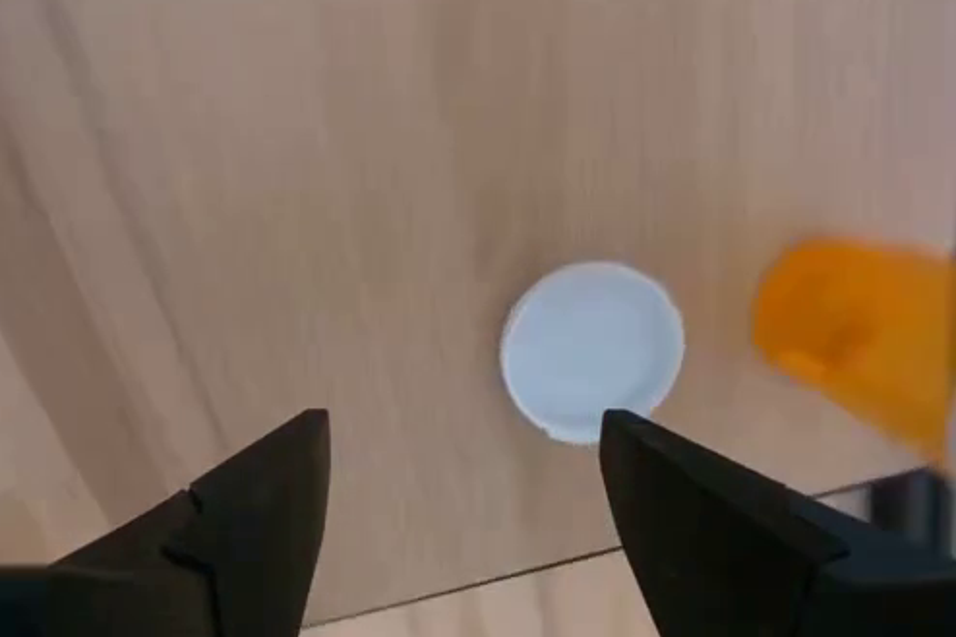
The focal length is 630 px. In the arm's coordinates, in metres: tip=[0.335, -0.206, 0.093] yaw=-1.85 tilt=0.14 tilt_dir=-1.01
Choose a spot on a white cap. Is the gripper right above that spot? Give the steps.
White cap: at (593, 353)
Where the gripper would land: (434, 347)
Gap right in the image ≈ 0.041 m
Gap up in the image ≈ -0.003 m
Image right, in the arm's axes = (cos(yaw), sin(yaw)) = (cos(-1.85), sin(-1.85)) = (-0.276, -0.961)
Image up, in the arm's axes = (-sin(yaw), cos(yaw)) = (0.961, -0.276)
Move = gap right × image right + gap up × image up = 0.041 × (-0.276, -0.961) + (-0.003) × (0.961, -0.276) = (-0.014, -0.039) m
Target = tip + move = (0.335, -0.206) + (-0.014, -0.039) = (0.321, -0.245) m
Length of the move = √((-0.014)² + (-0.039)²) = 0.041 m
Lined up (within 0.02 m)? 0.041 ≥ 0.02, so no
